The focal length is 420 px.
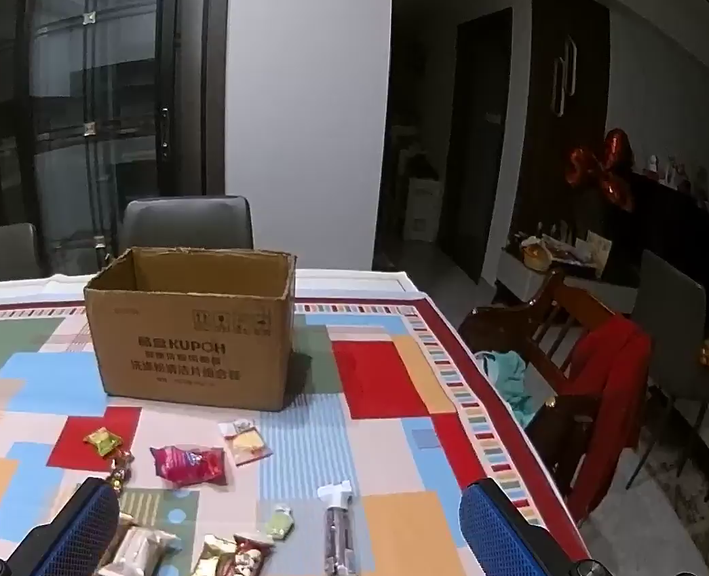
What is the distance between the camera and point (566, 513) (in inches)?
14.33

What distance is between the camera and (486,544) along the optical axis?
0.282ft

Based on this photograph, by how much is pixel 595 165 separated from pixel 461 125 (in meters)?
1.333

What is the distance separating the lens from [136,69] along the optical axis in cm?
134.4

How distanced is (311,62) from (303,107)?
17.9 cm

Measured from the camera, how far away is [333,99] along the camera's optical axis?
145.0 centimetres

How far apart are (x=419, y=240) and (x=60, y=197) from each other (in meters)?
3.031

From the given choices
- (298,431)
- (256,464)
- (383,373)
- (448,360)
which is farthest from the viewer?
(448,360)

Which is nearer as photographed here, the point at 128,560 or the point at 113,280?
the point at 128,560

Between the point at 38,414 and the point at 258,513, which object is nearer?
the point at 258,513

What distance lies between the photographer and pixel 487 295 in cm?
287.8

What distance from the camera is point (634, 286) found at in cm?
247.3

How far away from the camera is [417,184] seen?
366.9 cm

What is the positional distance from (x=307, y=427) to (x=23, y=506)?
0.329m

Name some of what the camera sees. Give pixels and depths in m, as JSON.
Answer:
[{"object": "tube pack", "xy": [339, 537], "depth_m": 0.307}]

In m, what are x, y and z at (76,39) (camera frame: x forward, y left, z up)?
(1.219, 1.054, 1.096)

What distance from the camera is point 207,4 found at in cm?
123.2

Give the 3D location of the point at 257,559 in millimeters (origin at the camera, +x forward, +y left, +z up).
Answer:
(275, 72, -214)
